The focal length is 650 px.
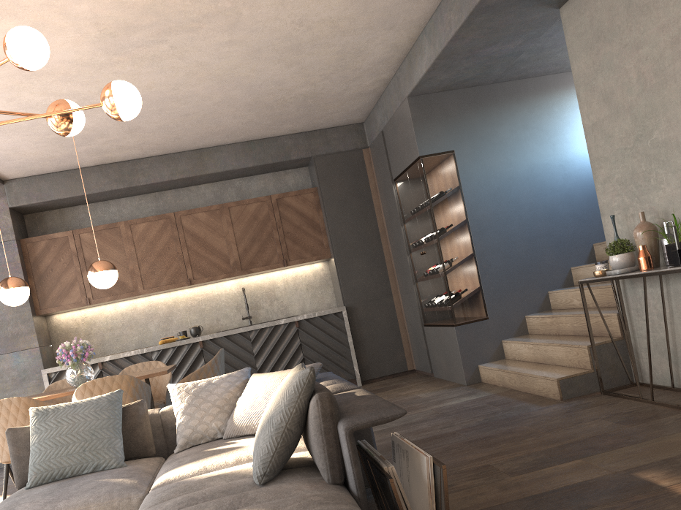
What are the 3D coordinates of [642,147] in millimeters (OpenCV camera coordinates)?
(1911, -678, 4148)

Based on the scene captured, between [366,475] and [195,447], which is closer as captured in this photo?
[366,475]

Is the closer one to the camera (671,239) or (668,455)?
(668,455)

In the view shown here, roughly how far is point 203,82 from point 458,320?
10.1 ft

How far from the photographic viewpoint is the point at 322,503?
210 cm

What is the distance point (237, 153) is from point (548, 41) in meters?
3.64

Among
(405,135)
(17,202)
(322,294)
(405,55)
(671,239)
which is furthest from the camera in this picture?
(322,294)

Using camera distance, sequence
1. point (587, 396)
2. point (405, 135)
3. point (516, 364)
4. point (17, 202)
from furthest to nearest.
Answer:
1. point (17, 202)
2. point (405, 135)
3. point (516, 364)
4. point (587, 396)

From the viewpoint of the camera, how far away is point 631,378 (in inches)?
182

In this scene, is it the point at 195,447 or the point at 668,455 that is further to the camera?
the point at 195,447

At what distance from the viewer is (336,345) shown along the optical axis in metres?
7.46

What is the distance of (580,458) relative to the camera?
124 inches

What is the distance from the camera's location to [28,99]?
17.0 feet

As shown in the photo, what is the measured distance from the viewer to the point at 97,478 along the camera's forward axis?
10.6ft

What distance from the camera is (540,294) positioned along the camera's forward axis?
618 centimetres

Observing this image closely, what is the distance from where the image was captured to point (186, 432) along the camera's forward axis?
361 centimetres

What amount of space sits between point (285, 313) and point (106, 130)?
2.97 m

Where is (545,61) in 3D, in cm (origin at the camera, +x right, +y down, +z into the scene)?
(185, -173, 599)

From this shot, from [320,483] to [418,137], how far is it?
14.2 feet

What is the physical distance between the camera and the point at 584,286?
229 inches

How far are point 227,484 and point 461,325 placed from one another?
3.85m

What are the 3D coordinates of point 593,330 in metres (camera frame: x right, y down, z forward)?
(1.97, 0.59, 4.99)

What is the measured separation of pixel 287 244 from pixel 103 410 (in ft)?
14.1
